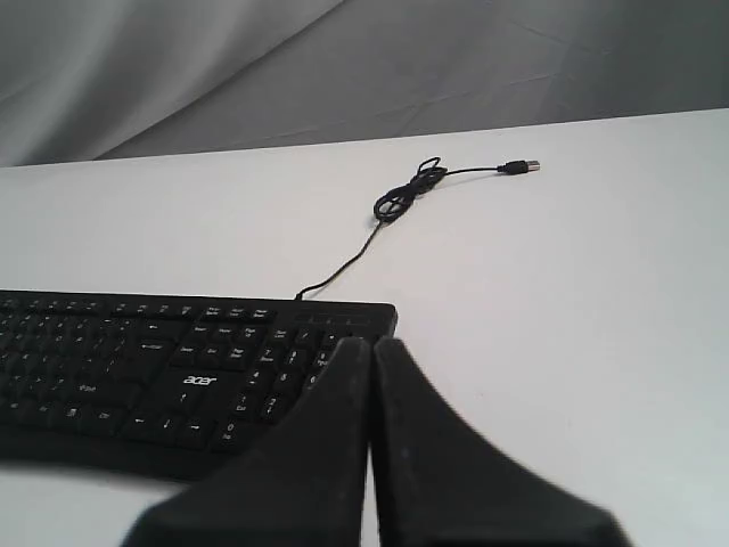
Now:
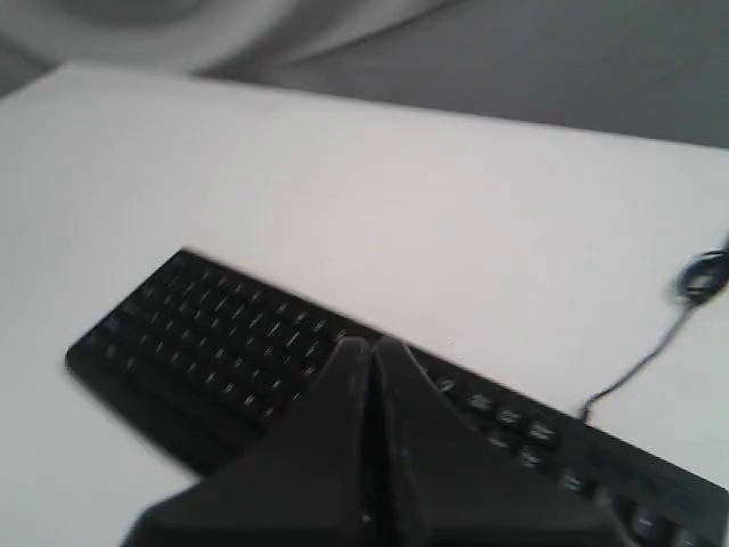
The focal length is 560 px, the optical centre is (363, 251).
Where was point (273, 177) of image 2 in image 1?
[43, 224]
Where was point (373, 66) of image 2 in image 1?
[158, 152]
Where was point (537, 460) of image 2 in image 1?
[255, 331]
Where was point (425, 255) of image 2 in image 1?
[183, 244]
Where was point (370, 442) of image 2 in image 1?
on the gripper
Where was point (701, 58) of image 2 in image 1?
[420, 107]
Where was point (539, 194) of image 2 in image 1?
[280, 188]
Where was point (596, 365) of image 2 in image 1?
[314, 274]
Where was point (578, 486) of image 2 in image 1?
[284, 334]
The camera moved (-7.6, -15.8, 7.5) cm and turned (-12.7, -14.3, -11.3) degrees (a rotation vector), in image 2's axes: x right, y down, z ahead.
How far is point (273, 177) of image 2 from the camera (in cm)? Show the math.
In image 1: (43, 224)
Lens distortion: small
Without the rotation = (43, 224) rotated by (12.7, 14.3, 11.3) degrees = (220, 59)
Shift in y = 59 - 177 = -118 px
Pixels from centre = 59 - 251 = -192 px
Depth = (focal length * move down - pixels from centre * move ahead) / shift = (560 * (-15.8) - (-192) * 7.5) / (-118) = (-8848 - (-1440)) / (-118) = -7408 / (-118) = 62.8 cm
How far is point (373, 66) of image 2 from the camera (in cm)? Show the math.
In image 1: (158, 152)
Lens distortion: small
Without the rotation = (158, 152) rotated by (12.7, 14.3, 11.3) degrees = (332, 0)
Shift in y = 0 - 66 = -66 px
Pixels from centre = 0 - 251 = -251 px
Depth = (focal length * move down - pixels from centre * move ahead) / shift = (560 * (-15.8) - (-251) * 7.5) / (-66) = (-8848 - (-1882.5)) / (-66) = -6965.5 / (-66) = 105.5 cm
